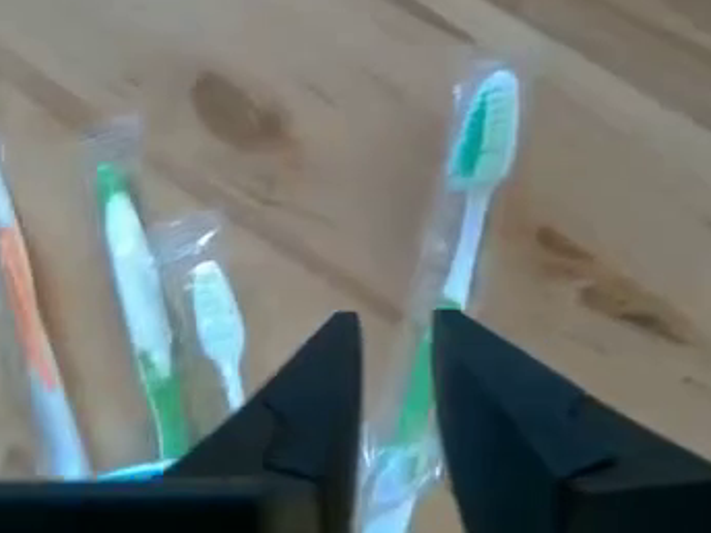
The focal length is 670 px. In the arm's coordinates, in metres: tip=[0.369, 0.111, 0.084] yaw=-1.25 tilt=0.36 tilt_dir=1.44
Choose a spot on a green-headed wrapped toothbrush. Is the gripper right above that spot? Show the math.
Green-headed wrapped toothbrush: at (484, 141)
Where the gripper would land: (480, 223)
Error right in the image ≈ 0.001 m
Error up in the image ≈ 0.024 m
Image right, in the arm's axes = (cos(yaw), sin(yaw)) = (cos(-1.25), sin(-1.25)) = (0.315, -0.949)
Image up, in the arm's axes = (-sin(yaw), cos(yaw)) = (0.949, 0.315)
Move = error right × image right + error up × image up = 0.001 × (0.315, -0.949) + 0.024 × (0.949, 0.315) = (0.023, 0.007) m
Goal = tip + move = (0.369, 0.111) + (0.023, 0.007) = (0.392, 0.118) m
Length of the move = √(0.023² + 0.007²) = 0.024 m
Lined up (within 0.02 m)? 0.024 ≥ 0.02, so no
